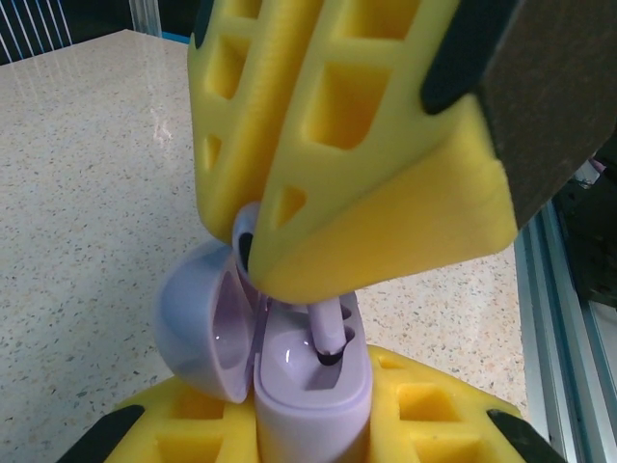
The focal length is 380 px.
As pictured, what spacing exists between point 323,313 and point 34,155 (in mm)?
434

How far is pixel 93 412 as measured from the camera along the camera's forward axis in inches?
8.17

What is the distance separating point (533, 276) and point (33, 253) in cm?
41.9

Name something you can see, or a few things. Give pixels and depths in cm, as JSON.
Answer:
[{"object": "pale purple short-stemmed earbud", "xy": [328, 333], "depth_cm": 6.5}, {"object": "charging case", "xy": [308, 395], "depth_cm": 5.7}]

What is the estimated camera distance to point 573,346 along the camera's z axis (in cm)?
28.2

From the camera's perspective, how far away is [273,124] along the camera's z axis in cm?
6.2

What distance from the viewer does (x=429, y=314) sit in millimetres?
285

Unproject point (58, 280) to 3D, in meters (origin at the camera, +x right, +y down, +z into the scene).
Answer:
(-0.182, 0.036, 0.270)

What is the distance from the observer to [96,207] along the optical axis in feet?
1.089

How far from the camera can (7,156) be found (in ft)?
1.225

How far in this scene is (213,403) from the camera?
0.065 m

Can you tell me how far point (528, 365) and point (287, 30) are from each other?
29.2cm

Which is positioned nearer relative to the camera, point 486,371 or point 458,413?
point 458,413

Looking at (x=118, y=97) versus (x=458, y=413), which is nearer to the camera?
(x=458, y=413)

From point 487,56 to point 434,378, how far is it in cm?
5.6

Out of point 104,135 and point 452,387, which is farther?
point 104,135

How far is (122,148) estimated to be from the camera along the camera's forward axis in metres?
0.408

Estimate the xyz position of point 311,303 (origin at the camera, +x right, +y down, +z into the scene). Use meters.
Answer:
(0.001, 0.012, 0.062)
